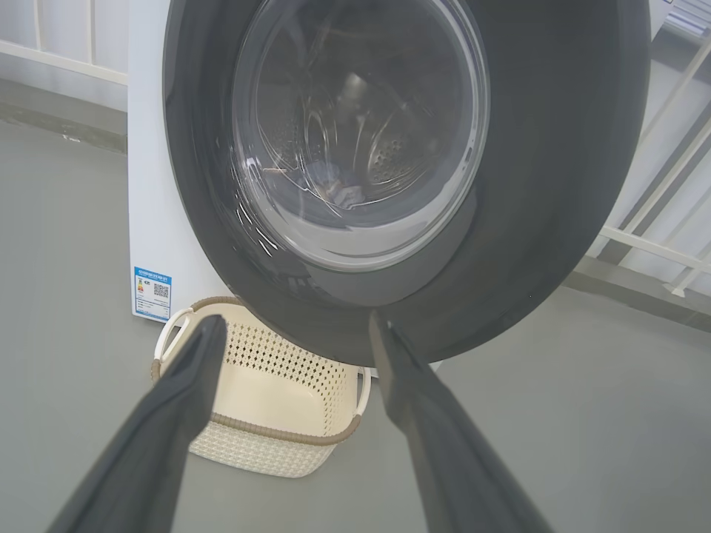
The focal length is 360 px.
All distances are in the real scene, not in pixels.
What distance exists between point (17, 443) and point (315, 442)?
391mm

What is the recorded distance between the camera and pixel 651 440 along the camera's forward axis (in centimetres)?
85.8

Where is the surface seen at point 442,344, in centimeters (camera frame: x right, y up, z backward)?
(7.8, -7.1, -34.3)

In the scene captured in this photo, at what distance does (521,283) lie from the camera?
0.30 m

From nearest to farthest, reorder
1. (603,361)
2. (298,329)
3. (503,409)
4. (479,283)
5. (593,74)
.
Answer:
(593,74) → (479,283) → (298,329) → (503,409) → (603,361)

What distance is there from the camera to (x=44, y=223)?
2.440ft

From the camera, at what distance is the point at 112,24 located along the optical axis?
0.98m

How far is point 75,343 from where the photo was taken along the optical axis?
0.55m

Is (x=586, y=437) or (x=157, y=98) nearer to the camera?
(x=157, y=98)

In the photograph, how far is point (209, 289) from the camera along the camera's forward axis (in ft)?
1.91

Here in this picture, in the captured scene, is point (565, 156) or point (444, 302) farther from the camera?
point (444, 302)

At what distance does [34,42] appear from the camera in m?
0.99

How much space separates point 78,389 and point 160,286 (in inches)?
7.57

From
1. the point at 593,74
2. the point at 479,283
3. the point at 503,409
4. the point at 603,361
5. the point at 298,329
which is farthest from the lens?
the point at 603,361

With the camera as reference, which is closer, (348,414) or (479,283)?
(479,283)

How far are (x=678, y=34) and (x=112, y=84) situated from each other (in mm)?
1787

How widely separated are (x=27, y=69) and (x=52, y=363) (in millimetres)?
1173

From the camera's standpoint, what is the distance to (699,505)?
735mm

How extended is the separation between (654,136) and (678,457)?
101.7 cm

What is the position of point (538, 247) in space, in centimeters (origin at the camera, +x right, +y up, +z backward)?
(13.3, 1.4, -28.4)

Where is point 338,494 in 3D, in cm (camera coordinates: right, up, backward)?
(-2.5, -32.3, -51.6)

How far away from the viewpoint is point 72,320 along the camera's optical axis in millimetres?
580

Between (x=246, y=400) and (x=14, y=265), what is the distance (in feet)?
1.77
